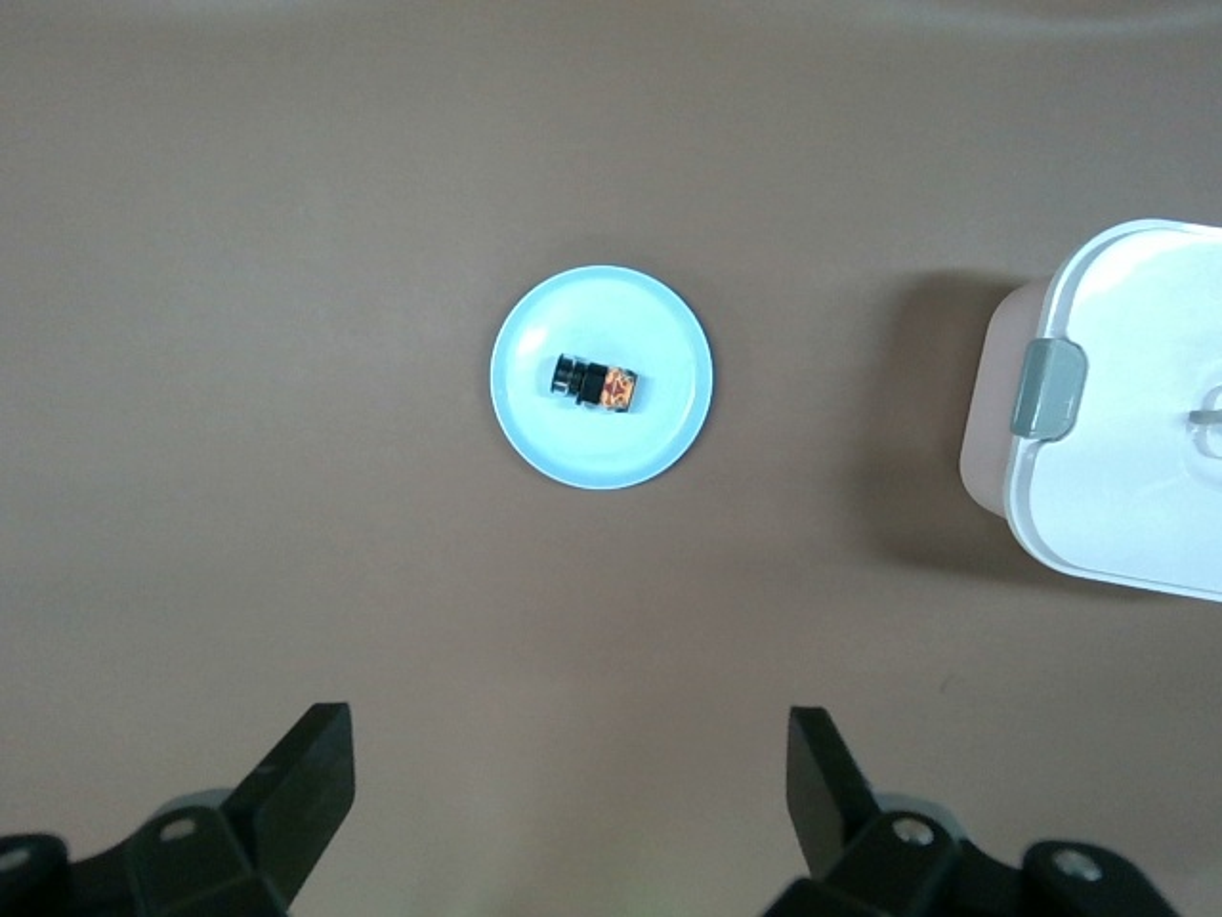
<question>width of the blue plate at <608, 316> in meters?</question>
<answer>0.184 m</answer>
